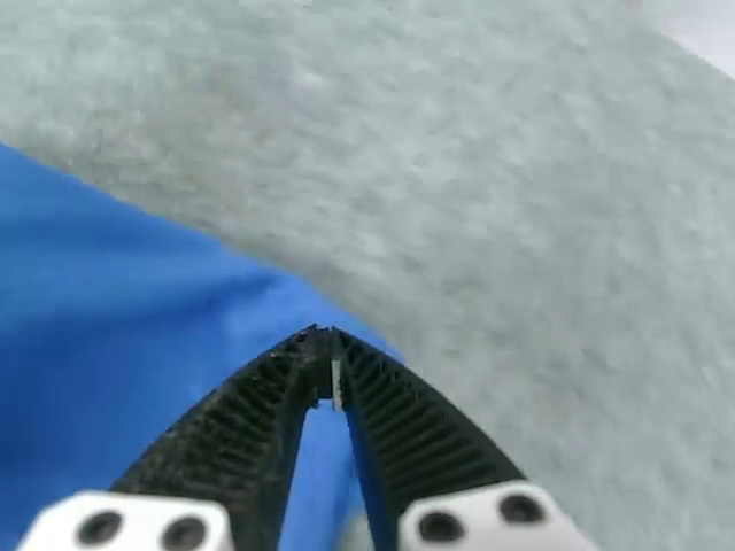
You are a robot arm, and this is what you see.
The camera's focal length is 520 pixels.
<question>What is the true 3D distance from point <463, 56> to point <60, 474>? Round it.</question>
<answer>Estimated: 23 cm.</answer>
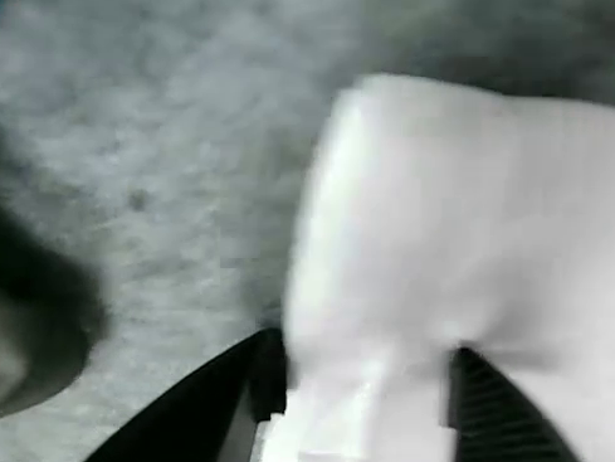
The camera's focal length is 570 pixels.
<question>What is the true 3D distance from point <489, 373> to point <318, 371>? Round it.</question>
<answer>Estimated: 4 cm.</answer>
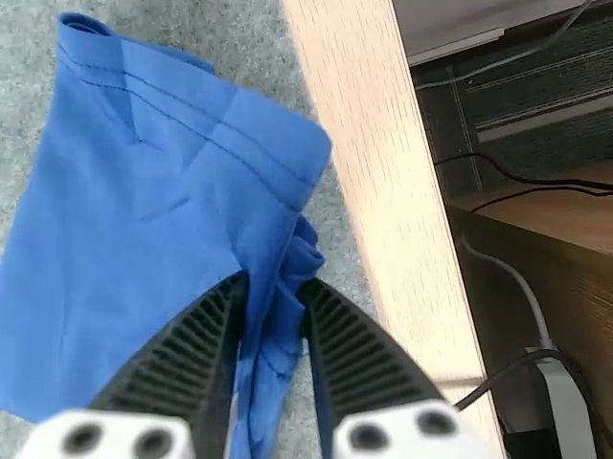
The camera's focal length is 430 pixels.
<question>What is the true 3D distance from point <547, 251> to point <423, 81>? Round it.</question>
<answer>Estimated: 67 cm.</answer>
